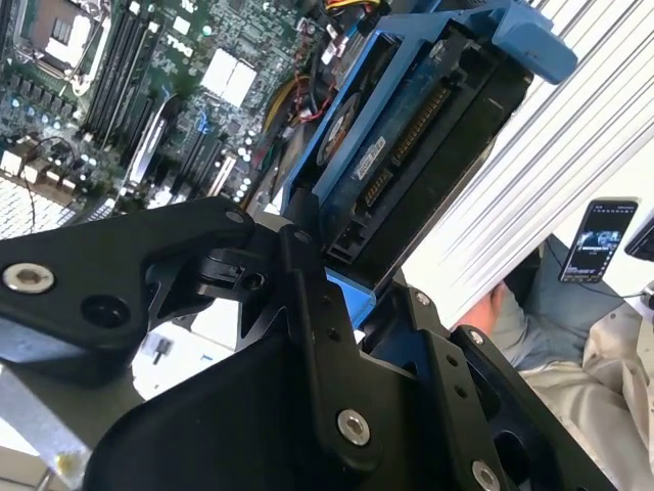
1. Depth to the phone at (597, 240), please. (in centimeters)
67.6 centimeters
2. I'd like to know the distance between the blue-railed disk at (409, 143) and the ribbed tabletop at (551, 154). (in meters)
0.460 meters
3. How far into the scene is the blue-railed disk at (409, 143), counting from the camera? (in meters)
0.111 meters
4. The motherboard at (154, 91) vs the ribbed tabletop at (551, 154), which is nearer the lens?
the motherboard
